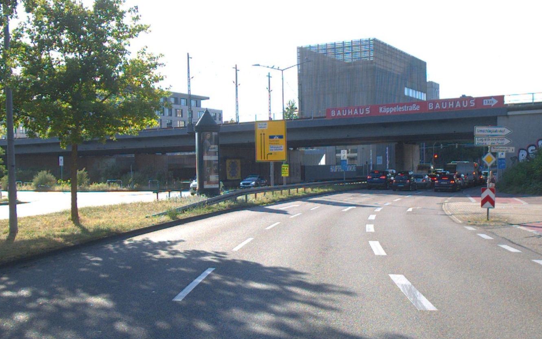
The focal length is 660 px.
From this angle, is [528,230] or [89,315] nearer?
[89,315]

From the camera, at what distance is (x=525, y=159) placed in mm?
56404

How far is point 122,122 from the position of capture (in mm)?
20351

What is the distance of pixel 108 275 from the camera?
10674 millimetres

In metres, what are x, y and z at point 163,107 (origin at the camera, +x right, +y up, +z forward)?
(-3.43, 1.88, 21.15)

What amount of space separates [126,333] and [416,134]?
59.5 meters

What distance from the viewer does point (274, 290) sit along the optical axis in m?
9.62

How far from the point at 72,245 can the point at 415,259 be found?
287 inches

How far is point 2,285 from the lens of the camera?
9.52 m

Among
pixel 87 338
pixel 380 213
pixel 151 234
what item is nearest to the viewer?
pixel 87 338

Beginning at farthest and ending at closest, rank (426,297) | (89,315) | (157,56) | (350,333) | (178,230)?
(157,56) → (178,230) → (426,297) → (89,315) → (350,333)

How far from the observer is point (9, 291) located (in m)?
9.11

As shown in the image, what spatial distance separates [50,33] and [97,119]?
121 inches

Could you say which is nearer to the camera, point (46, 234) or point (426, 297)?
point (426, 297)

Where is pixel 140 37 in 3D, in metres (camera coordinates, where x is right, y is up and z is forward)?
(-4.17, 4.02, 21.18)

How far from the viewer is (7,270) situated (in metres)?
10.9

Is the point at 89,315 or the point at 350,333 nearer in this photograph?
the point at 350,333

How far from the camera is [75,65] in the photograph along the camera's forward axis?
62.3ft

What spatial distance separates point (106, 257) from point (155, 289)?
410 cm

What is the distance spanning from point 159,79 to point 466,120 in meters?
43.9

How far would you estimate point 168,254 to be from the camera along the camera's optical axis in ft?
45.4

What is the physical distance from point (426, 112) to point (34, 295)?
5594cm

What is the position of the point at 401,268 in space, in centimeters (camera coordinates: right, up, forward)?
(246, -177, 1228)
